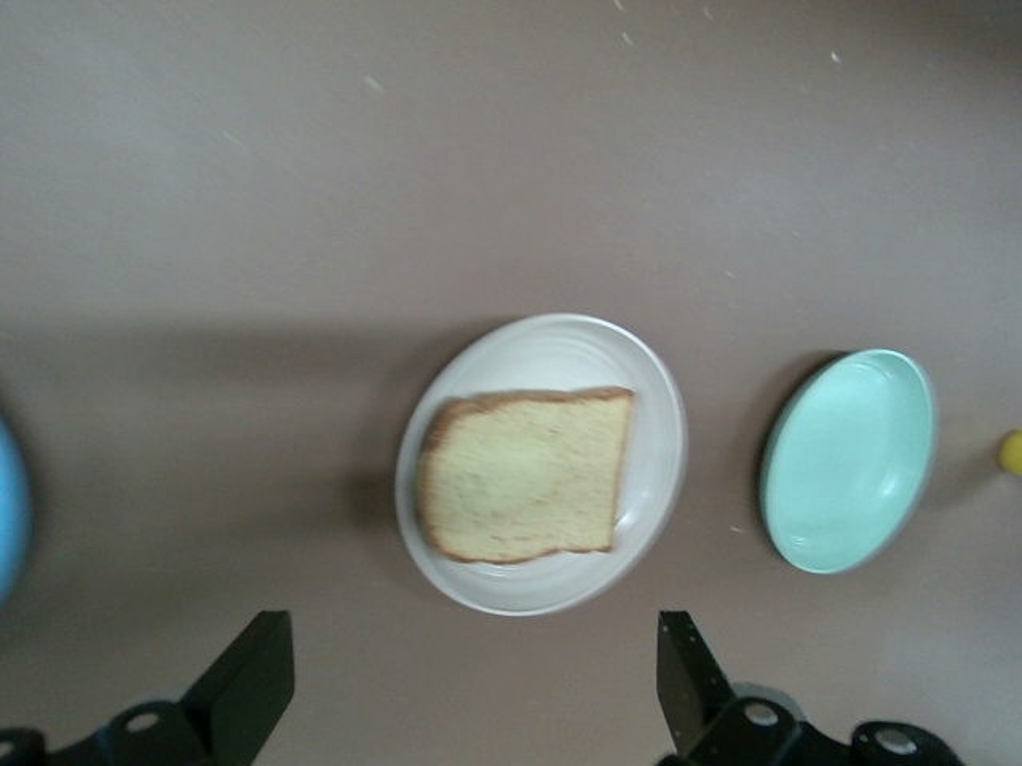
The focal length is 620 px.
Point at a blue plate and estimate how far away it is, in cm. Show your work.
Location: (850, 447)
Edge pixels: (795, 565), (900, 355)
Apparent size = sqrt((900 - 795)^2 + (565 - 355)^2) = 235 px
True size ≈ 19.7 cm
Depth = focal length * true size / apparent size = 620 * 19.7 / 235 = 52.0 cm
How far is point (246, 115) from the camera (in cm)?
29.6
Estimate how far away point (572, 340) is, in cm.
39.0
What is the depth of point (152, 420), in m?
0.309
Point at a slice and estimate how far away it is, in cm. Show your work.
Location: (519, 469)
Edge pixels: (526, 391), (526, 559)
Apparent size = 559 - 391 = 168 px
True size ≈ 11.1 cm
Depth = focal length * true size / apparent size = 620 * 11.1 / 168 = 41.0 cm
